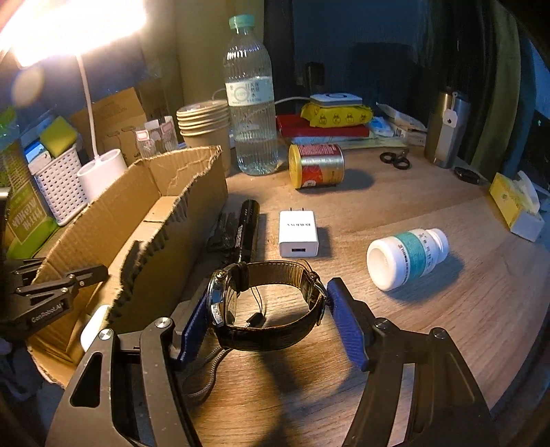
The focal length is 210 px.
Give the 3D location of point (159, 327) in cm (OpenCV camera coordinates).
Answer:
(-4.4, 4.0, 6.7)

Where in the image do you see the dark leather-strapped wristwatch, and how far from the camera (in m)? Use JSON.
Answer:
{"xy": [267, 302], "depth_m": 0.161}

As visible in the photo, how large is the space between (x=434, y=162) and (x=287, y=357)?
42.7 cm

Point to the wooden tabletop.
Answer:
(430, 326)

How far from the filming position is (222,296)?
0.325 ft

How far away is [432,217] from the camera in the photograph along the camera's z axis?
0.711ft

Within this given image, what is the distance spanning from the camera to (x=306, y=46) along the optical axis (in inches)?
15.44

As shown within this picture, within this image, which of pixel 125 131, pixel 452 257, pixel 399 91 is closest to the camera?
pixel 452 257

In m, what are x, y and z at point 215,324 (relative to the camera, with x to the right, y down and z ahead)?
(-0.026, 0.046, 0.086)

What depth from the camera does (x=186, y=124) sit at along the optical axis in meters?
0.235

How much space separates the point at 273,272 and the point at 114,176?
315mm

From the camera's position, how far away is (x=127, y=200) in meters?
0.215

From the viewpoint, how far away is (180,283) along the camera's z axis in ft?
0.516

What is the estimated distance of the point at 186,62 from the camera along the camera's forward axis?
12.14 inches

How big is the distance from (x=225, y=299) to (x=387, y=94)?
0.694m

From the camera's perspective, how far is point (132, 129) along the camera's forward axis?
27.7 cm

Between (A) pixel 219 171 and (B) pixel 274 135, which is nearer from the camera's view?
(A) pixel 219 171

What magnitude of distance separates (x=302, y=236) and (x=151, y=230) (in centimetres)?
17.7

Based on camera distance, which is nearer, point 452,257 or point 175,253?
point 175,253
